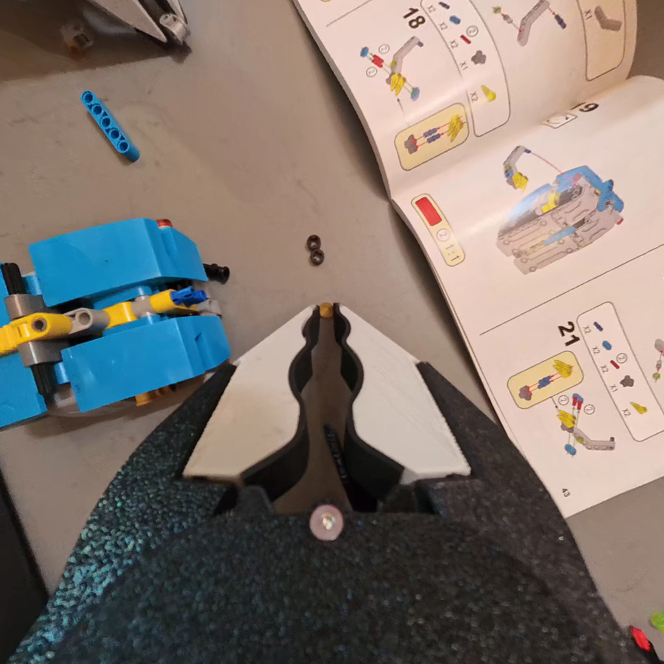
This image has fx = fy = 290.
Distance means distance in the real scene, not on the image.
The spot at pixel x=382, y=165 lies at a distance from the spot at pixel x=197, y=396 of about 0.134 meters.
Relative to the camera, the spot at pixel x=197, y=396 sits at a depth of 0.083 meters.
The direct distance between the spot at pixel x=173, y=182 and the spot at pixel x=361, y=357 works out to 0.147 meters.
The camera is separated from the spot at pixel x=40, y=576 by 0.161 meters.
The spot at pixel x=173, y=182 lies at roughly 0.161 meters from the camera.
The spot at pixel x=171, y=475 is at a depth of 0.062 meters.
Of the spot at pixel x=211, y=282 and the spot at pixel x=361, y=357, the one in front from the camera's view is the spot at pixel x=361, y=357.
